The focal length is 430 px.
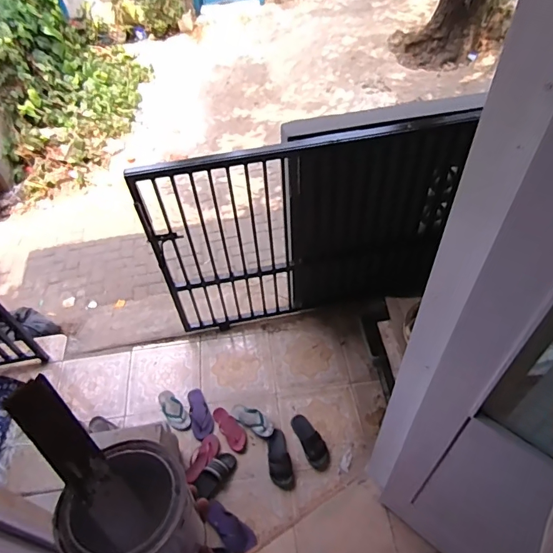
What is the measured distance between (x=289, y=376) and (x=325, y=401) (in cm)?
24.6

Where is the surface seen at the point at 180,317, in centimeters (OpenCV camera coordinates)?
(-57.4, 24.7, 253.6)

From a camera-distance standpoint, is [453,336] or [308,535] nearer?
[453,336]

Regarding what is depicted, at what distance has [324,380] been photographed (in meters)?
2.253

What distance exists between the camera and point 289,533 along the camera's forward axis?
1.748 m

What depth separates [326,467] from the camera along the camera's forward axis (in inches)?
77.70

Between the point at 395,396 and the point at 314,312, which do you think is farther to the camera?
the point at 314,312

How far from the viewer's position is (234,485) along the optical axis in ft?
6.474

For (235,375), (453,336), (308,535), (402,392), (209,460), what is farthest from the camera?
(235,375)

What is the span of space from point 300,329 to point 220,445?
800mm

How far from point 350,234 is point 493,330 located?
4.975 feet

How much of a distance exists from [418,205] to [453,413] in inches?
50.15

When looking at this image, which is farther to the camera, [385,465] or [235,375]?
[235,375]

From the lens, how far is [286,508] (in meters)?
1.877

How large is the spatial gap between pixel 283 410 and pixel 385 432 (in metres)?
0.789

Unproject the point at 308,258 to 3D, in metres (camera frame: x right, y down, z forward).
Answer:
(0.176, -0.099, 2.354)

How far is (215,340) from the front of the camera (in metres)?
2.512

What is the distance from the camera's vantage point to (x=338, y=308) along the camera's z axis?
2.486 m

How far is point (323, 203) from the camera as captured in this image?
2149 mm

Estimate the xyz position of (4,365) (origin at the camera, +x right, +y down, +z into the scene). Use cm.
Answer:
(-154.6, 50.4, 239.0)

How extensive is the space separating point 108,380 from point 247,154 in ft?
4.929

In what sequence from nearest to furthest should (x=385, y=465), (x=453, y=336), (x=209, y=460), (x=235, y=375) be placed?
(x=453, y=336) < (x=385, y=465) < (x=209, y=460) < (x=235, y=375)

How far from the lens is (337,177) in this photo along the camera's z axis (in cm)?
205.2
